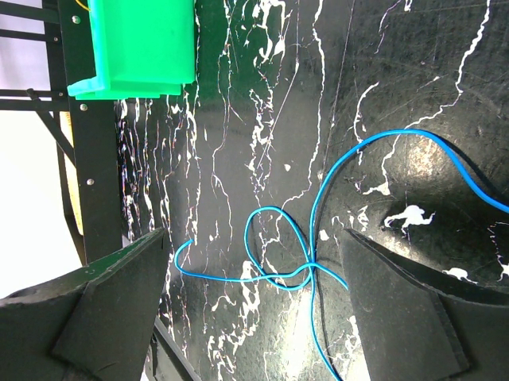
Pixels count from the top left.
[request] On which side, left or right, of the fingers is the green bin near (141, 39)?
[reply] left
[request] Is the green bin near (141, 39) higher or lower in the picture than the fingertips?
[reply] higher
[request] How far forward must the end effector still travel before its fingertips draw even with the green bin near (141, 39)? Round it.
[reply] ~15 cm
